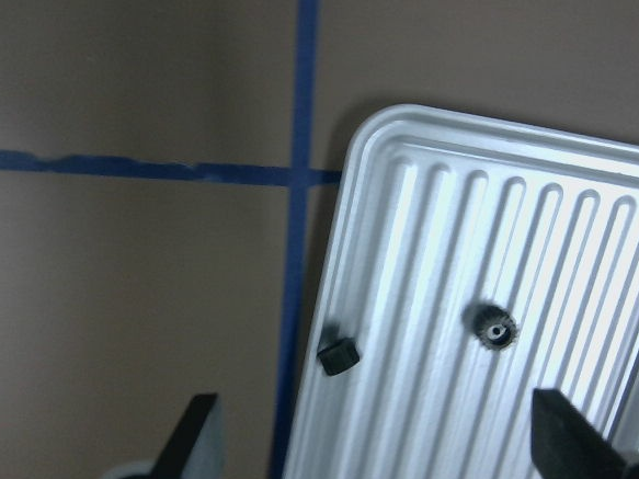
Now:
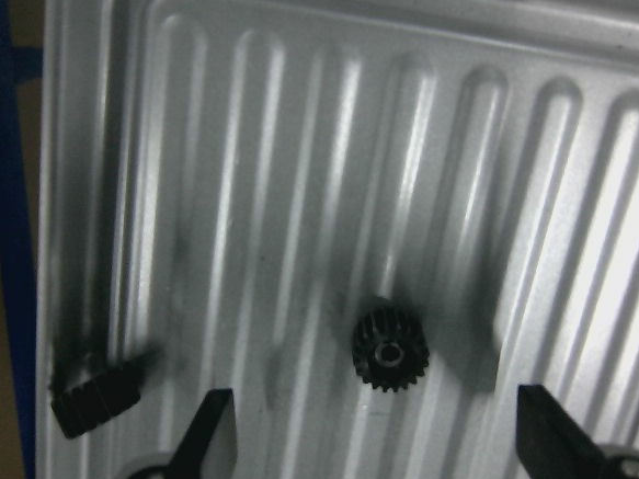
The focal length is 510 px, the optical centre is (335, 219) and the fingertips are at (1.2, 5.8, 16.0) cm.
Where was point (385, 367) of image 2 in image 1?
[492, 338]
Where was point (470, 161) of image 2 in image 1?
[542, 230]
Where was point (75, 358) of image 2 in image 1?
[329, 334]
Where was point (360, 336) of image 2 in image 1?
[481, 321]
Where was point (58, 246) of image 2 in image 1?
[337, 273]
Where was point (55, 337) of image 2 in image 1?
[324, 322]
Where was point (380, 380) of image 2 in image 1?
[489, 345]
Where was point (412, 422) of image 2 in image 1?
[500, 370]
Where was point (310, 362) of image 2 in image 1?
[449, 335]
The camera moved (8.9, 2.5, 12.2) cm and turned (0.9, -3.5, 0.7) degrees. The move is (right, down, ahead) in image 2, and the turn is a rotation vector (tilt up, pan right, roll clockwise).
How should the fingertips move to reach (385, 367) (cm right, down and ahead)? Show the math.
Match in image 1: (492, 338)
Lens distortion: small
Without the rotation = (492, 338) rotated by (-0.9, 3.5, -0.7) degrees = (529, 347)
Parallax in x = 529 - 385 = 144 px
Pixels from centre = 529 - 335 = 194 px
Depth = (focal length * move right - pixels from centre * move ahead) / parallax = (510 * 8.9 - 194 * 12.2) / 144 = (4539 - 2366.8) / 144 = 2172.2 / 144 = 15.1 cm
Right of the camera = (x - centre x) * depth / focal length = (385 - 335) * 15.1 / 510 = 1.5 cm
Down from the camera = (y - centre y) * depth / focal length = (367 - 219) * 15.1 / 510 = 4.4 cm
Offset = (right, down, depth) - fingertips = (1.5, 4.4, 15.1) - (1.2, 5.8, 16.0) = (0.3, -1.4, -0.9) cm
Between the fingers? maybe
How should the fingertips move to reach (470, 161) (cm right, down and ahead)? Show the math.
Match in image 1: (542, 230)
Lens distortion: small
Without the rotation = (542, 230) rotated by (-0.9, 3.5, -0.7) degrees = (580, 236)
Parallax in x = 580 - 470 = 110 px
Pixels from centre = 580 - 335 = 245 px
Depth = (focal length * move right - pixels from centre * move ahead) / parallax = (510 * 8.9 - 245 * 12.2) / 110 = (4539 - 2989) / 110 = 1550 / 110 = 14.1 cm
Right of the camera = (x - centre x) * depth / focal length = (470 - 335) * 14.1 / 510 = 3.7 cm
Down from the camera = (y - centre y) * depth / focal length = (161 - 219) * 14.1 / 510 = -1.6 cm
Offset = (right, down, depth) - fingertips = (3.7, -1.6, 14.1) - (1.2, 5.8, 16.0) = (2.5, -7.4, -1.9) cm
Between the fingers? no
